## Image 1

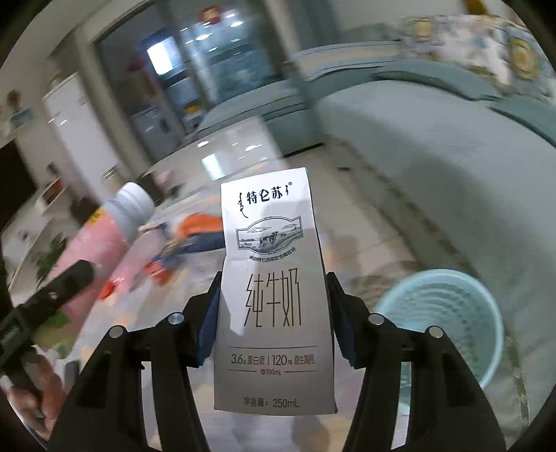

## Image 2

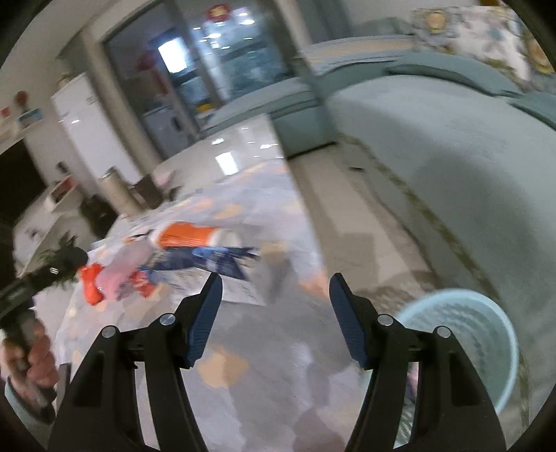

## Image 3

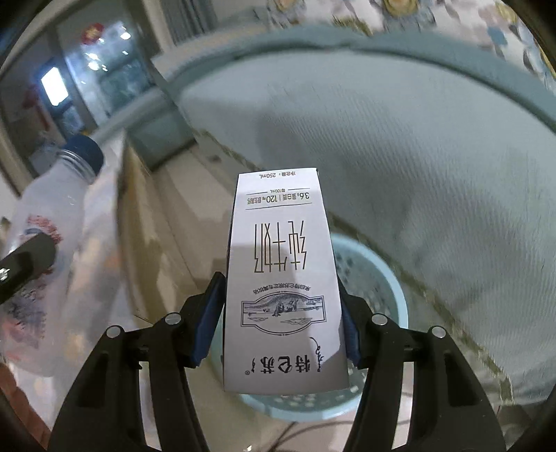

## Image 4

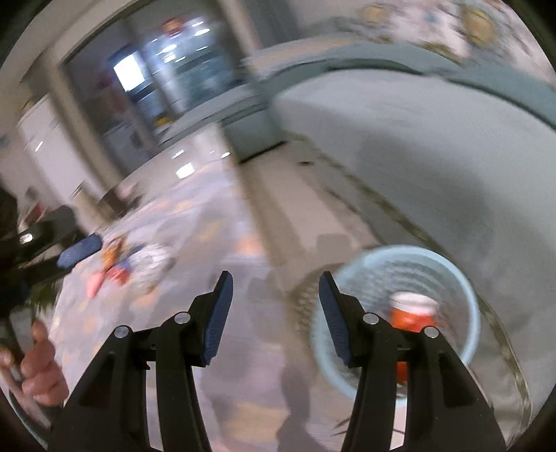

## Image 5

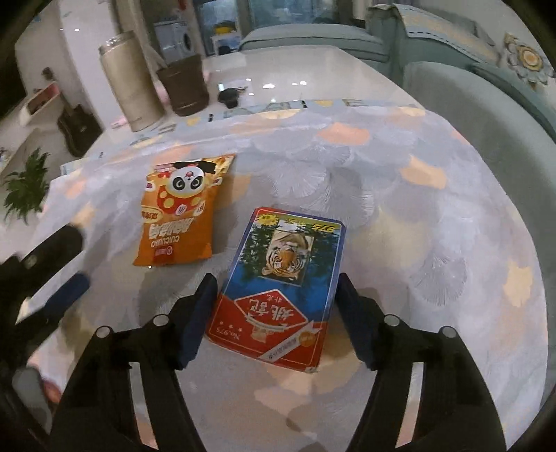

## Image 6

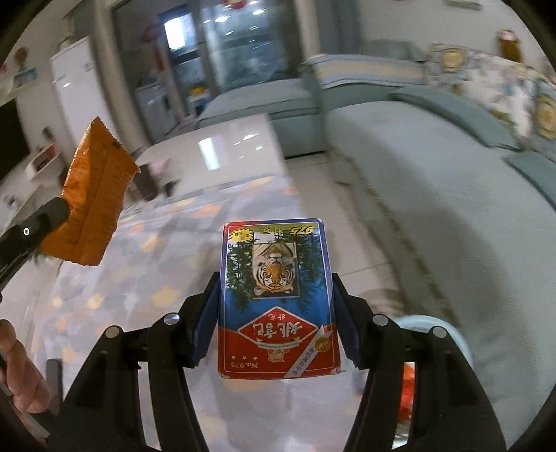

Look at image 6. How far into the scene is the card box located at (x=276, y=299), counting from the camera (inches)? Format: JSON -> {"value_in": 4.0}
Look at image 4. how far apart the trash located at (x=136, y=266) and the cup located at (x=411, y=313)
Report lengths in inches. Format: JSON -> {"value_in": 20.6}
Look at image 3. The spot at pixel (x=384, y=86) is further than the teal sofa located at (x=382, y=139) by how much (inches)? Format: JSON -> {"value_in": 1.8}
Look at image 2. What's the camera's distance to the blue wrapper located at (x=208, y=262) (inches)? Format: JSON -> {"value_in": 7.8}
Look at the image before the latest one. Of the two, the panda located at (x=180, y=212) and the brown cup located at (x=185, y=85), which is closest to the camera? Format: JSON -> {"value": "panda"}
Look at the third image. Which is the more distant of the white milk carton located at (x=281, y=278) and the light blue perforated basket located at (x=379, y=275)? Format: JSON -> {"value": "light blue perforated basket"}
